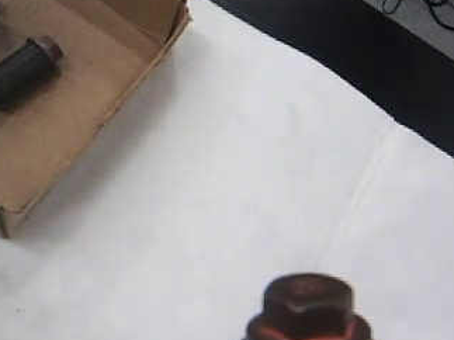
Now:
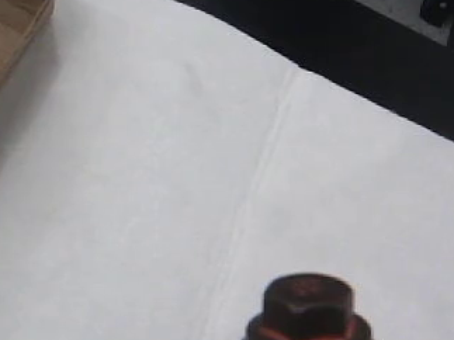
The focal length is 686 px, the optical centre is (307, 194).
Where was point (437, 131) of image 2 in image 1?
out of view
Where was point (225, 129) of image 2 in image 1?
[319, 173]
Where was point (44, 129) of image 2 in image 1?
[153, 152]
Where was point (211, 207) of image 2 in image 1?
[297, 246]
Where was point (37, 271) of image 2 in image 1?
[131, 286]
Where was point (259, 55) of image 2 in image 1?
[359, 105]
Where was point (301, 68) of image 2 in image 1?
[397, 122]
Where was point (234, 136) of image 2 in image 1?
[326, 180]
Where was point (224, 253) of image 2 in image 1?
hidden
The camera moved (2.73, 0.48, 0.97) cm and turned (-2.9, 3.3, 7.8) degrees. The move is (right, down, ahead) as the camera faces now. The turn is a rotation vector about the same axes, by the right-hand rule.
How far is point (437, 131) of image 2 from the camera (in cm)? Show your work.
Match in image 1: out of view, so can't triangulate
Depth ≈ 44.7 cm
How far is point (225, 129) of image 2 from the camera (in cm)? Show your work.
Match in image 1: (319, 173)
Lens distortion: small
With the camera's turn undone = (319, 173) rotated by (2.9, -3.3, -7.8) degrees = (274, 139)
Parallax in x = 274 - 225 = 49 px
Pixels from centre = 274 - 307 = -33 px
Depth = (focal length · move right - pixels from centre · move ahead) / parallax = (686 · 2.73 - (-33) · 0.97) / 49 = (1872.78 - (-32.01)) / 49 = 1904.79 / 49 = 38.9 cm
